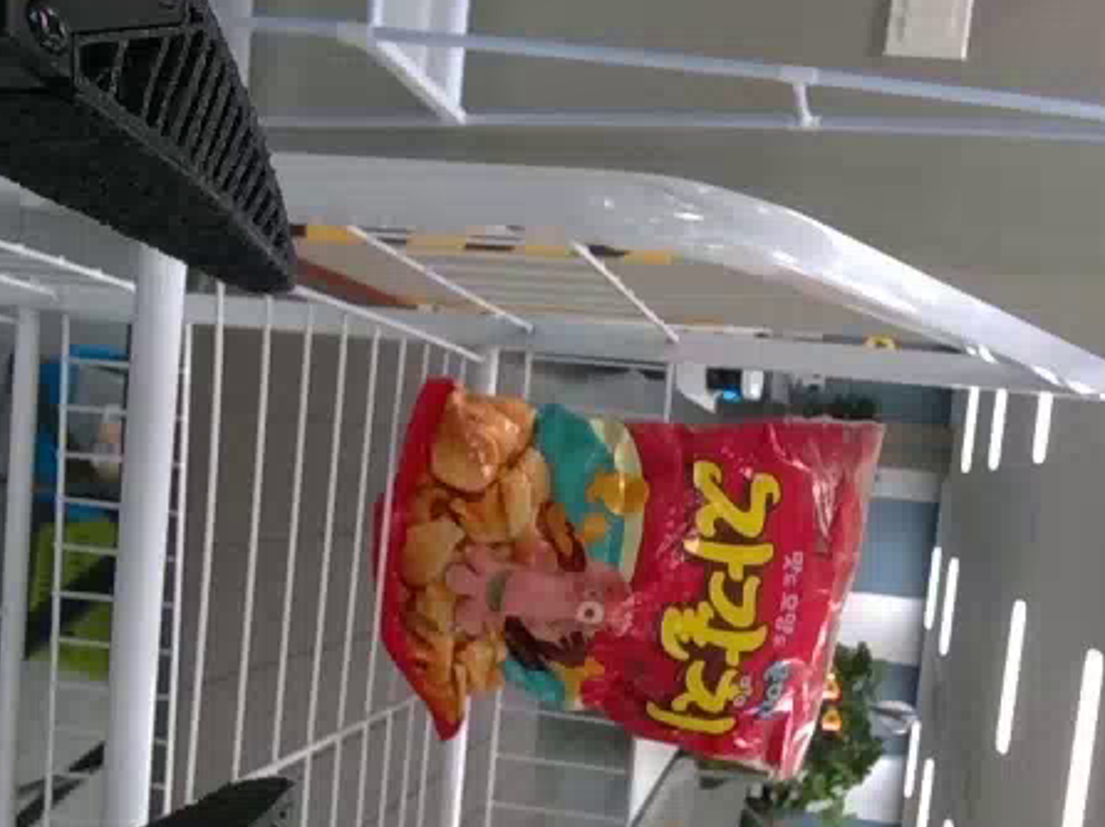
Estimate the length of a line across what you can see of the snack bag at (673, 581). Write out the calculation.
Physical size ≈ 20.8 cm
Opposite edges: (388, 550), (844, 601)
Size in the image = √((844 - 388)² + (601 - 550)²) = 459 px
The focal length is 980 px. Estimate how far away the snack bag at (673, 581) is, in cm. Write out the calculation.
Depth = focal length × physical size / size in the image = 980 × 20.8 / 459 = 44.4 cm
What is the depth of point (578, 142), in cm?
152.8
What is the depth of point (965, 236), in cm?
142.9
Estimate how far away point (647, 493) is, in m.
0.417
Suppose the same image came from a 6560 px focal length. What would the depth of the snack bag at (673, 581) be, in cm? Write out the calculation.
Depth = focal length × physical size / size in the image = 6560 × 20.8 / 459 = 297.3 cm
